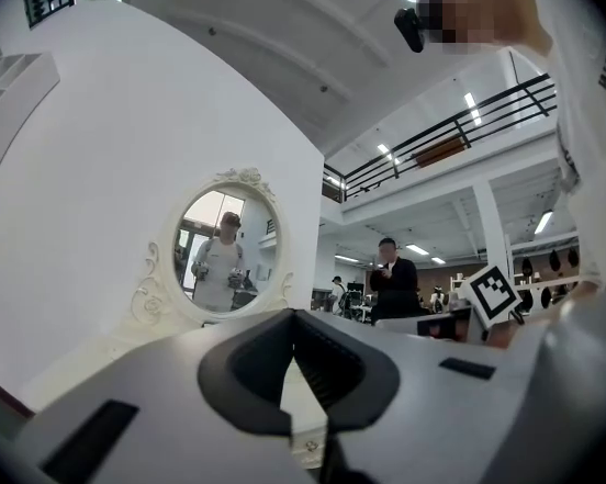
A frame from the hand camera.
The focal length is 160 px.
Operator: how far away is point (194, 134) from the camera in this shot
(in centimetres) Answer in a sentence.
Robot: Seen from the camera, point (194, 134) lies at a depth of 59.4 cm.
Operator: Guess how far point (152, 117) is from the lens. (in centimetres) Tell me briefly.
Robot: Point (152, 117) sits 47.5 cm from the camera.
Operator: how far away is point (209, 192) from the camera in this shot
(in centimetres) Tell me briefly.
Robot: The scene depth at point (209, 192) is 63.0 cm.
